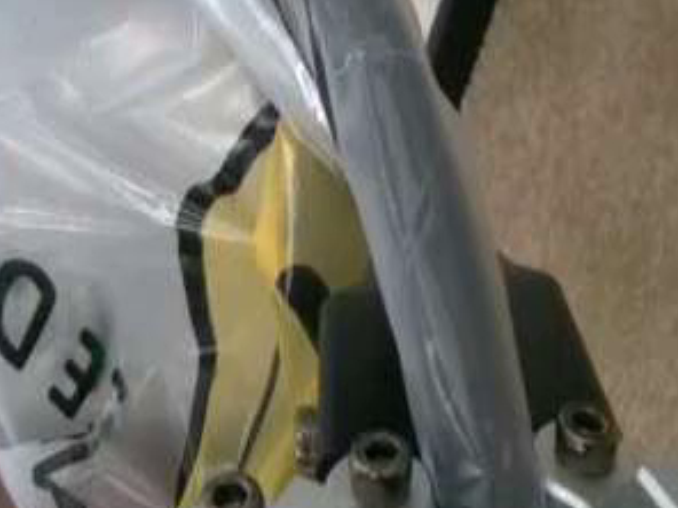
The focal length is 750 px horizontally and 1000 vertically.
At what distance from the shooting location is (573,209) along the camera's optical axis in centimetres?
50.2

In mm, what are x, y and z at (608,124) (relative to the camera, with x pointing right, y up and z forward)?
(177, 64, 488)

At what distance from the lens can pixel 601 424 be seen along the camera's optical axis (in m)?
0.099

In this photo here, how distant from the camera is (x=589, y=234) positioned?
1.614 ft

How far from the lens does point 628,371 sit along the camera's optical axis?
1.518 feet

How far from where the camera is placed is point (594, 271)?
1.603 feet

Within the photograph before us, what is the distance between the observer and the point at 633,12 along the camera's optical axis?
0.480 metres

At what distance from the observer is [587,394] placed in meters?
0.110

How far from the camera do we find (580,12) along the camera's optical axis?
1.672 feet

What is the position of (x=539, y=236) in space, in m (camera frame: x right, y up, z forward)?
(0.141, 0.009, 0.522)

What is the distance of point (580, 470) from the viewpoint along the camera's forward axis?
0.314ft
